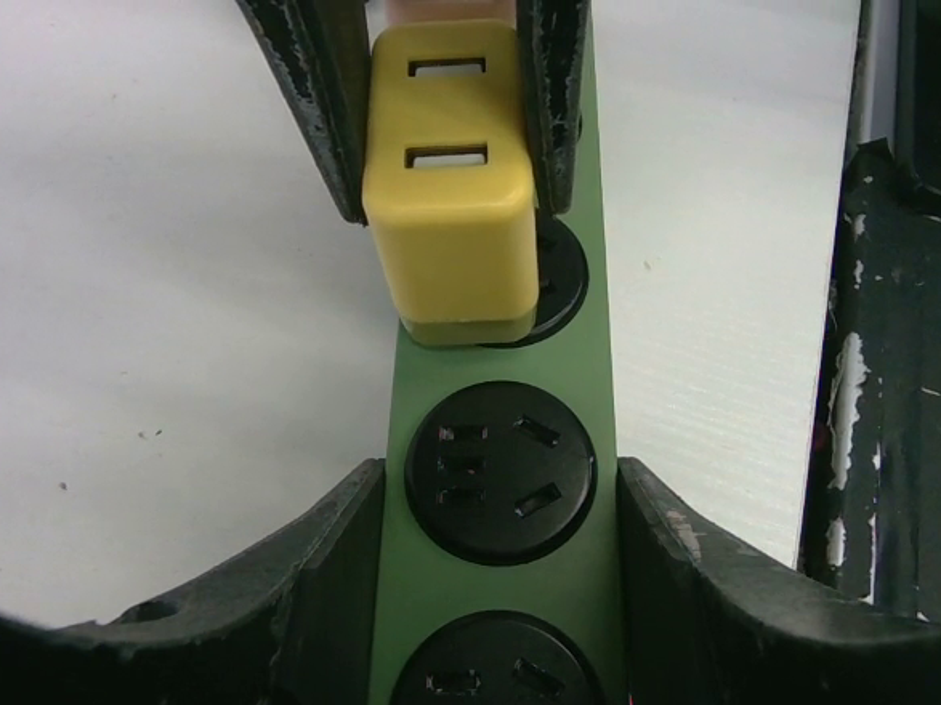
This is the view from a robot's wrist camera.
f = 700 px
- A horizontal line sweeps up the photo from the bottom edge. Which of the yellow plug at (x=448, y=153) or the green power strip does it touch first?
- the green power strip
- Turn the image upside down: which of the green power strip or the socket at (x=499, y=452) would now appear higher?
- the green power strip
